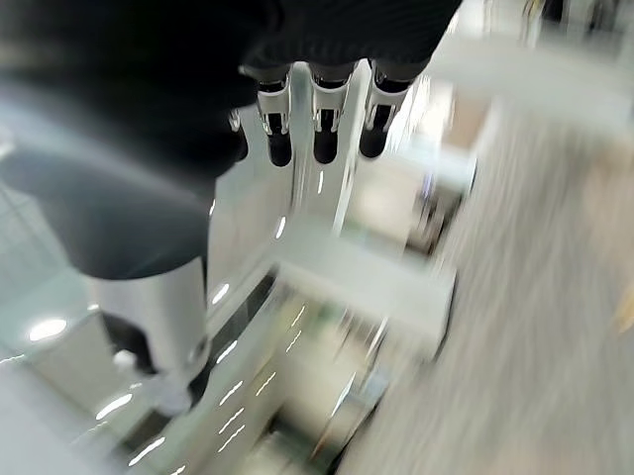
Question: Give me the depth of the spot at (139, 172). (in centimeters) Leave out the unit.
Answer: 4.9

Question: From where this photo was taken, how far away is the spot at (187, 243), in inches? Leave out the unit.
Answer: 2.4

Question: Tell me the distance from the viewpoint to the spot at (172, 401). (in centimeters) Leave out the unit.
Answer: 8.8

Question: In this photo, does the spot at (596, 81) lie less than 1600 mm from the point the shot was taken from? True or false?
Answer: True.

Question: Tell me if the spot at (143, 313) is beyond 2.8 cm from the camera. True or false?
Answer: True.

